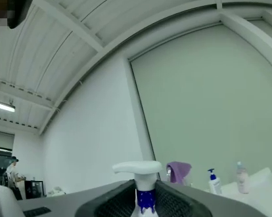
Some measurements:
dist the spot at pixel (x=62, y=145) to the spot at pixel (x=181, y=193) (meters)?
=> 2.149 m
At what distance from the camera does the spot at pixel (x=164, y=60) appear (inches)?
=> 46.7 in
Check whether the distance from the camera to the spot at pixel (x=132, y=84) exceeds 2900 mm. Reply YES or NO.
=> NO
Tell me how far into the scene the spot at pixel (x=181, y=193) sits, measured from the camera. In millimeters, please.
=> 57 mm
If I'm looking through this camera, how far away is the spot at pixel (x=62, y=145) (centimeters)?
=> 156.4 cm
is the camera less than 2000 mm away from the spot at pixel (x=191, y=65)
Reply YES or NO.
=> YES
